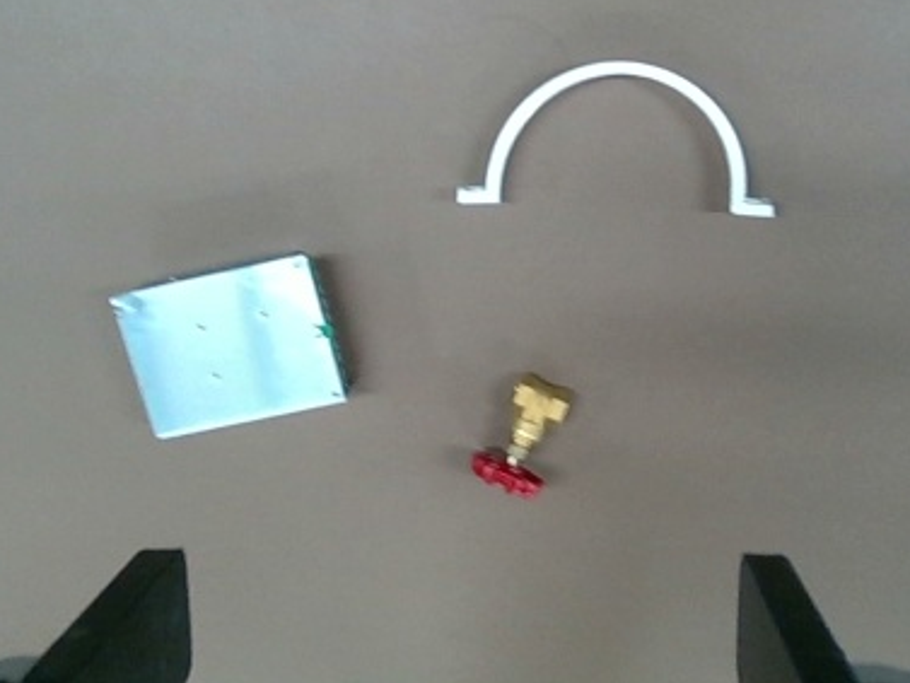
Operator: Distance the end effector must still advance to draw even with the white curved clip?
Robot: 42.9 cm
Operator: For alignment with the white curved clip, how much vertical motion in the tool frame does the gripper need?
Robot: Up by 6.1 cm
